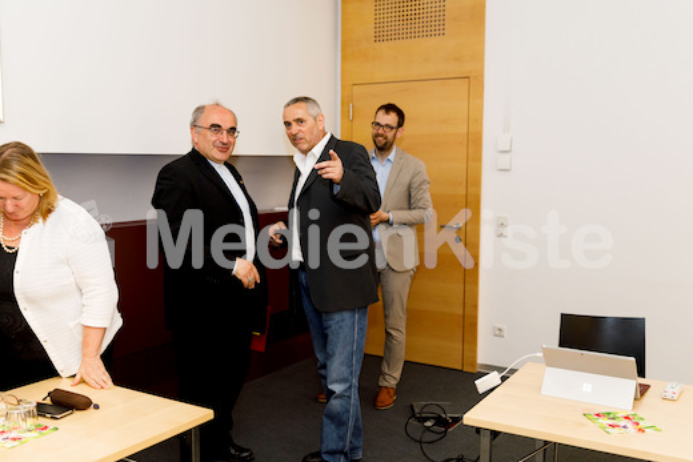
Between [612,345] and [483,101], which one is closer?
[612,345]

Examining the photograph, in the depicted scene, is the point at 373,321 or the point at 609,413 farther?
the point at 373,321

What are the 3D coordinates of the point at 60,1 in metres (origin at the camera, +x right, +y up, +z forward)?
(-1.33, 1.06, 3.04)

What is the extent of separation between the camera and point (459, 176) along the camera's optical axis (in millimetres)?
4728

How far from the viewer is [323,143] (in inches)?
114

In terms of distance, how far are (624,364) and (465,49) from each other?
3.05 metres

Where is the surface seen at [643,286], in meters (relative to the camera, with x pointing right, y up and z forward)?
(1.89, -0.36, 4.21)

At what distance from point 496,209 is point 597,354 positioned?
257 centimetres

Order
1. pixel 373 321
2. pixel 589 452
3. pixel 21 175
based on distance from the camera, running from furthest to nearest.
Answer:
pixel 373 321 → pixel 589 452 → pixel 21 175

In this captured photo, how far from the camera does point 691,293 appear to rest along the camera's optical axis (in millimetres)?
4069

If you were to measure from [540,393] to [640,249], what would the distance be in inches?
91.2

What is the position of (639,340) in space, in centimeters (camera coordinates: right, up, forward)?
(114, -43, 258)

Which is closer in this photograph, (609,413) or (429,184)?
(609,413)

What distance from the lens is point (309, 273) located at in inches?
114

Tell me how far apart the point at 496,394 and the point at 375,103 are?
319cm

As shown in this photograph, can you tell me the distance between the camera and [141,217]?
157 inches

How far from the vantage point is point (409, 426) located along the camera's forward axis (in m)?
3.73

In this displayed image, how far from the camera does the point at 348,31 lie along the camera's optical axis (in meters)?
5.15

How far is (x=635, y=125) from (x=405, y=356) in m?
2.28

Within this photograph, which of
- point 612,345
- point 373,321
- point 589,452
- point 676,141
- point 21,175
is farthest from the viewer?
point 373,321

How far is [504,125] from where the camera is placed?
15.0ft

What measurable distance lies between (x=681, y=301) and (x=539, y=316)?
2.92ft

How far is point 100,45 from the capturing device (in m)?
3.25
